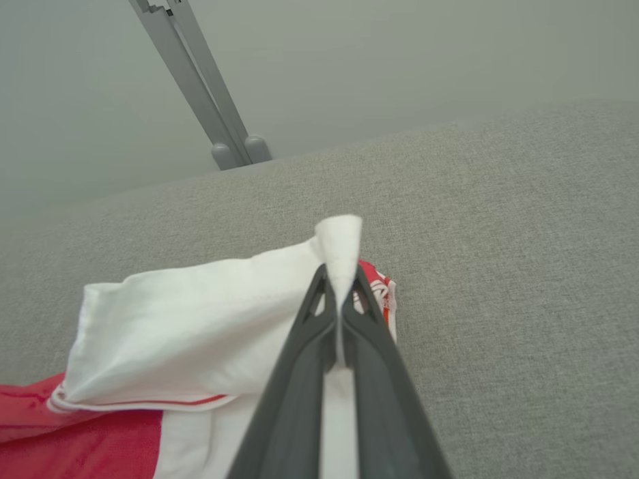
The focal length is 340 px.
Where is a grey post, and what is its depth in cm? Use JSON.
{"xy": [198, 82], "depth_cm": 55.8}
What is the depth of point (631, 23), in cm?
49.0
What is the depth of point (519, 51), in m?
0.526
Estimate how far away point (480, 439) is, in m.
0.164
